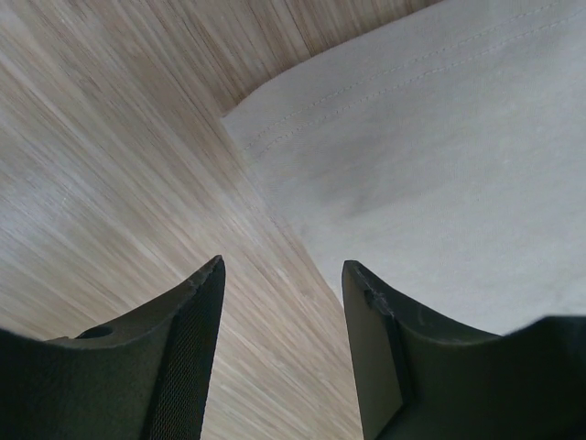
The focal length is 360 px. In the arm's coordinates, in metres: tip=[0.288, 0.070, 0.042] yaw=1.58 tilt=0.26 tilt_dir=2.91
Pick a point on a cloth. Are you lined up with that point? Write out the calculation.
Cloth: pixel (419, 150)
Spot straight below the gripper: (282, 220)
Error right in the image ~ 0.060 m
Error up in the image ~ 0.036 m
Image right, in the arm's axes = (cos(yaw), sin(yaw)) = (cos(1.58), sin(1.58)) = (-0.009, 1.000)
Image up, in the arm's axes = (-sin(yaw), cos(yaw)) = (-1.000, -0.009)
Move = error right * image right + error up * image up = 0.060 * (-0.009, 1.000) + 0.036 * (-1.000, -0.009) = (-0.037, 0.060) m
Target = tip + move = (0.288, 0.070) + (-0.037, 0.060) = (0.251, 0.130) m
Distance to move = sqrt((-0.037)**2 + 0.060**2) = 0.070 m
Lined up (within 0.02 m)? 0.070 >= 0.02, so no
